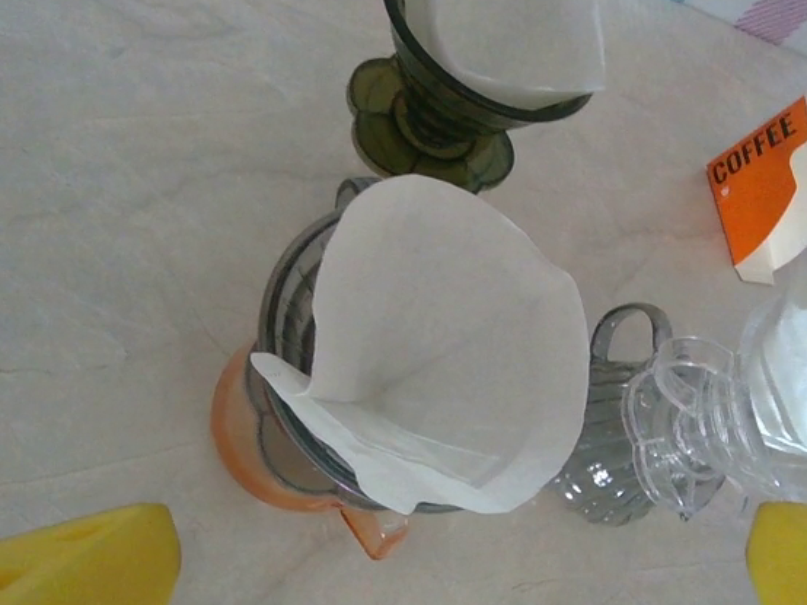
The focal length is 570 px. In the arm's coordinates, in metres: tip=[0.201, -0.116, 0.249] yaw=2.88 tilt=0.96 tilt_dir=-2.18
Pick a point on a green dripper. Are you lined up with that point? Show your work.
Green dripper: at (424, 120)
Going straight down, the gripper lands at: (253, 564)
Offset right in the image: about 0.035 m
Offset up in the image: about 0.195 m
Image right, in the arm's axes = (cos(yaw), sin(yaw)) = (cos(2.88), sin(2.88)) = (-0.966, 0.259)
Image up, in the arm's axes = (-sin(yaw), cos(yaw)) = (-0.259, -0.966)
Move = offset right * image right + offset up * image up = 0.035 * (-0.966, 0.259) + 0.195 * (-0.259, -0.966) = (-0.084, -0.179) m
Goal = tip + move = (0.201, -0.116) + (-0.084, -0.179) = (0.117, -0.295) m
Length of the move = sqrt((-0.084)^2 + (-0.179)^2) = 0.198 m
Lined up (within 0.02 m)? 0.198 >= 0.02, so no
